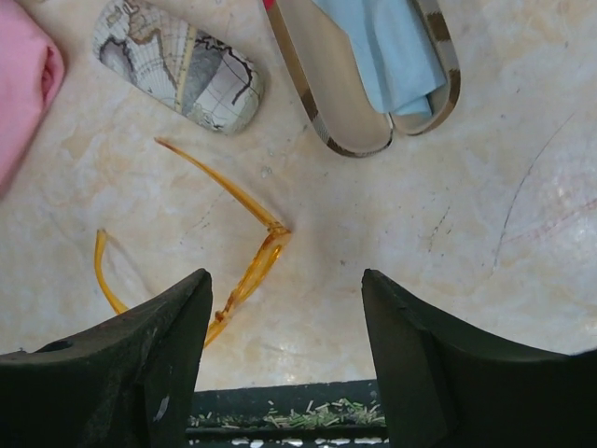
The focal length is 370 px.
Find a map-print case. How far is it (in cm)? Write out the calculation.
Location: (181, 65)
Endpoints: (157, 99), (197, 30)
Apparent size = √((197 − 157)² + (99 − 30)²) = 80 px
Physical size ≈ 5.8 cm
Depth = focal length × physical size / apparent size = 370 × 5.8 / 80 = 26.8 cm
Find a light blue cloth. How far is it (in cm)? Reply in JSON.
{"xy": [398, 65], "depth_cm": 21.0}
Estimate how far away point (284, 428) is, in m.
0.297
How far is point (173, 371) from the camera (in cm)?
10.0
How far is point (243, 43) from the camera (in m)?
0.282
